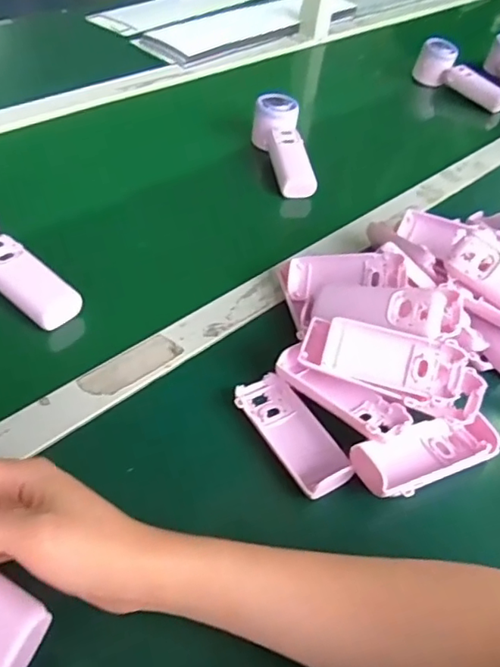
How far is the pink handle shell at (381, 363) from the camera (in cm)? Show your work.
Edges: (303, 337), (484, 395)
Actual span ≈ 14.9 cm
Span in the image = √((484 − 303)² + (395 − 337)²) = 190 px
Focal length ≈ 560 px
Depth = focal length × actual span ÷ span in the image = 560 × 14.9 ÷ 190 = 43.9 cm
